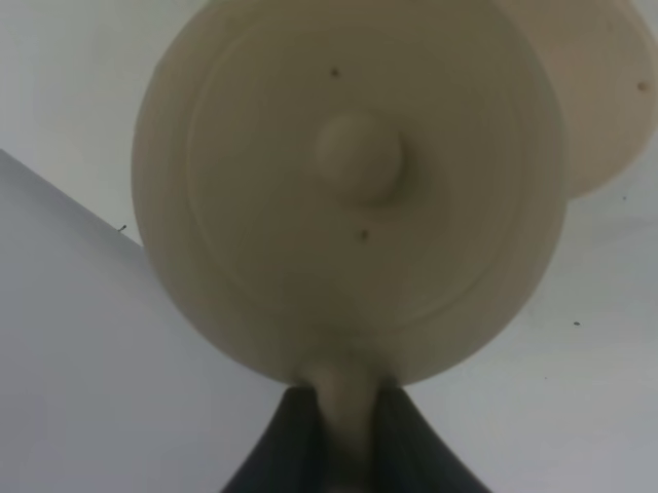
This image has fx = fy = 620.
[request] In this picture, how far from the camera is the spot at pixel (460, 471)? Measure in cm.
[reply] 8.8 cm
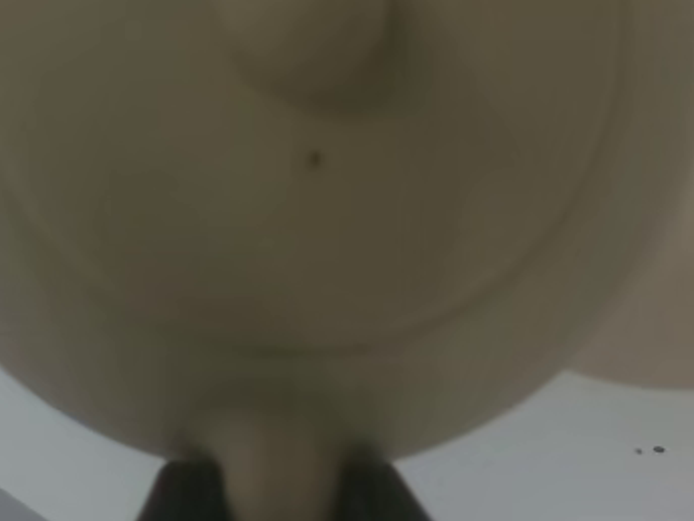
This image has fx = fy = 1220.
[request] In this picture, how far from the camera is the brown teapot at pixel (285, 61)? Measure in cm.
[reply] 14.3 cm
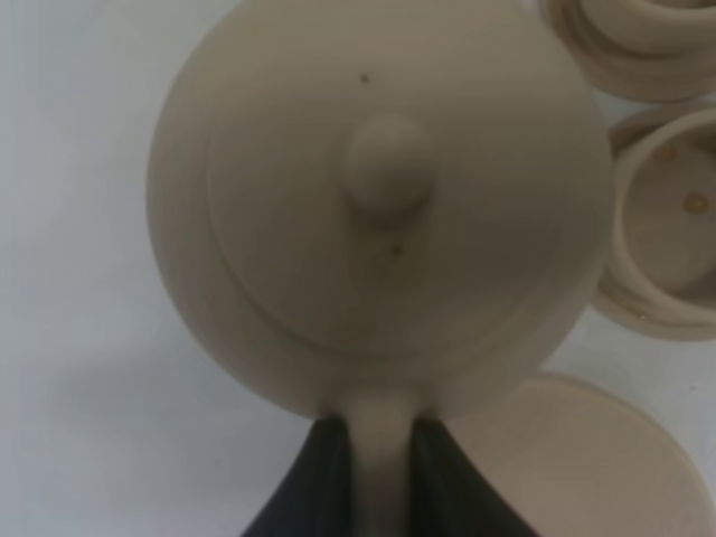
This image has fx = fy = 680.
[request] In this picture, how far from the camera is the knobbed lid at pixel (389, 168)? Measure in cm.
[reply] 13.6 cm
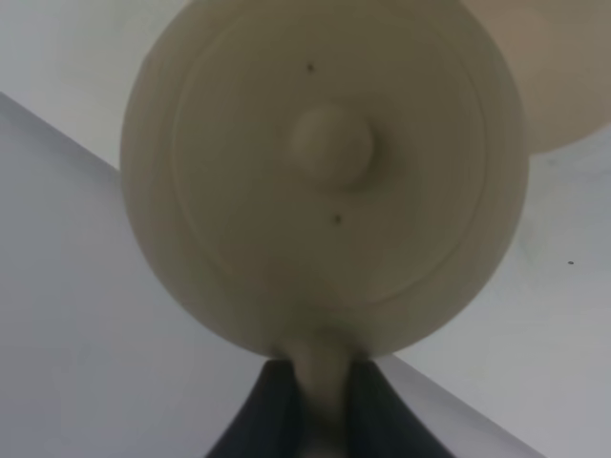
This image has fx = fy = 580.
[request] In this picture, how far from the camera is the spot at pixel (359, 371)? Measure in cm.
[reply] 11.0 cm
